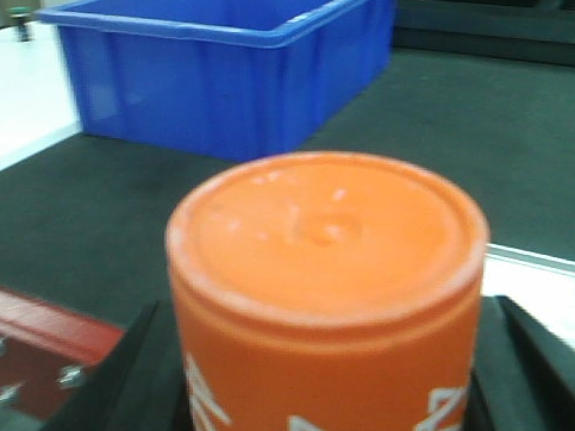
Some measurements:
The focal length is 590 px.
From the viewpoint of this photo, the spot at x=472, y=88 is nine hundred forty-five millimetres away.
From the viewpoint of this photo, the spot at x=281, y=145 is seven hundred twenty-two millimetres away.
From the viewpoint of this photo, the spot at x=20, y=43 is one thousand three hundred fifty-five millimetres away.
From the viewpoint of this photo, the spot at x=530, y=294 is five hundred one millimetres away.
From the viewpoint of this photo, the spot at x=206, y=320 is seventy-six millimetres away.
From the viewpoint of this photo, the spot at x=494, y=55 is one thousand seventy-four millimetres away.
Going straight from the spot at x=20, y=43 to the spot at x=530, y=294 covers one thousand two hundred sixty-five millimetres.
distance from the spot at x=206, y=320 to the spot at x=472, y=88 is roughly nine hundred fifty millimetres
